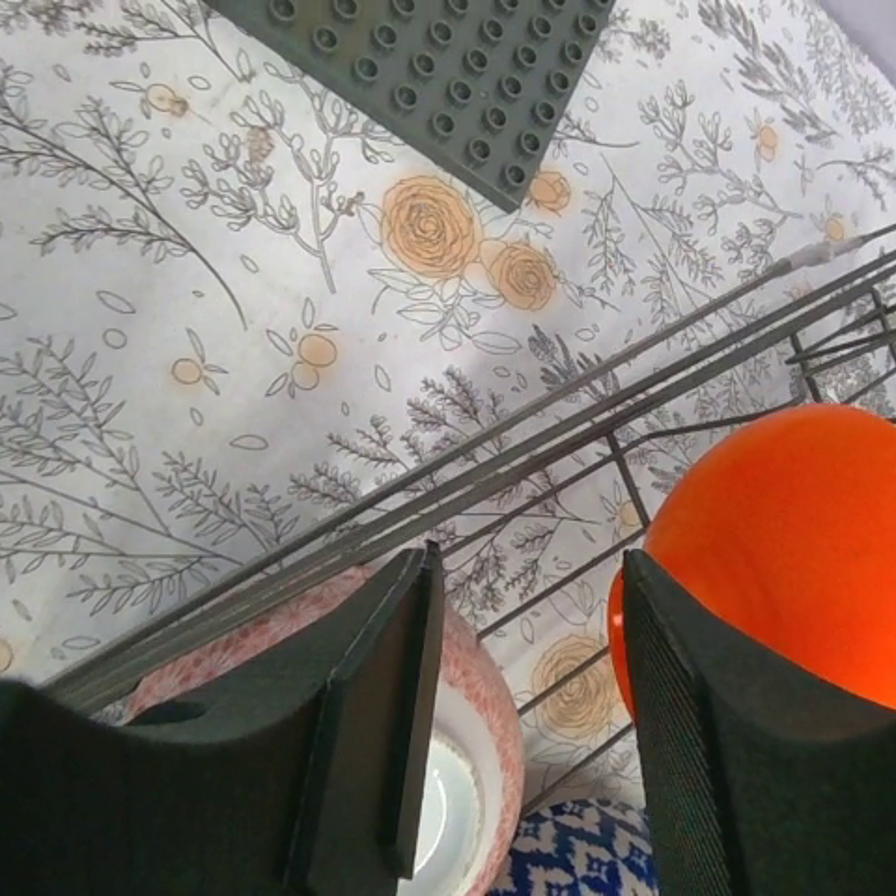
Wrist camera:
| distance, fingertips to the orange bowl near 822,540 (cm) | 6.4 |
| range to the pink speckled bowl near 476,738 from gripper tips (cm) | 8.3 |
